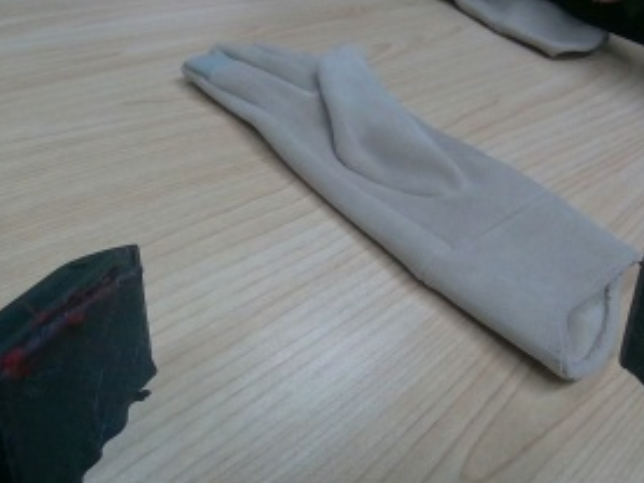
<question>what is distance of the spot at pixel column 409, row 232 to the camera
[meters] Format: JSON</question>
<answer>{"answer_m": 0.203}</answer>
<question>Tell me how far into the scene the spot at pixel column 155, row 411 sits, measured from the camera. [meters] Format: JSON</question>
<answer>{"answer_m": 0.136}</answer>
<question>In terms of distance from the camera, does the spot at pixel column 61, row 411 exceed the spot at pixel column 66, row 115? Format: JSON</question>
<answer>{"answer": false}</answer>
<question>Next, the distance between the spot at pixel column 255, row 197 and the spot at pixel column 589, row 369. [meters] Format: JSON</question>
<answer>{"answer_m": 0.139}</answer>
<question>Say how far the spot at pixel column 232, row 222 is from the spot at pixel column 61, row 411. [meters] Format: JSON</question>
<answer>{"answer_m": 0.135}</answer>
<question>depth from camera for the spot at pixel column 232, row 222
[meters] Format: JSON</question>
<answer>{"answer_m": 0.198}</answer>
<question>depth from camera for the spot at pixel column 255, row 197
[meters] Format: JSON</question>
<answer>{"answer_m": 0.212}</answer>
